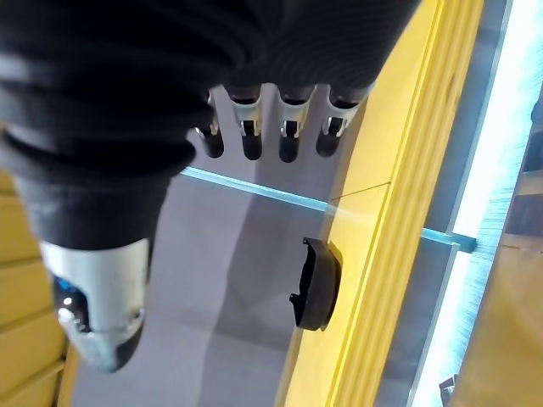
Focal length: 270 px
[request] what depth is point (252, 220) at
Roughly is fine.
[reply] Maybe 85 cm.
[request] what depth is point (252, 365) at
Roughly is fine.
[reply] Maybe 89 cm.
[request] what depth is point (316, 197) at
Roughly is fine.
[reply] Maybe 84 cm.
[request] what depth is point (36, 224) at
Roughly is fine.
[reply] Maybe 6 cm.
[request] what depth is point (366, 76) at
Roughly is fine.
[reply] Maybe 10 cm.
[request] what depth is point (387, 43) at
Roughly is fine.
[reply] Maybe 9 cm.
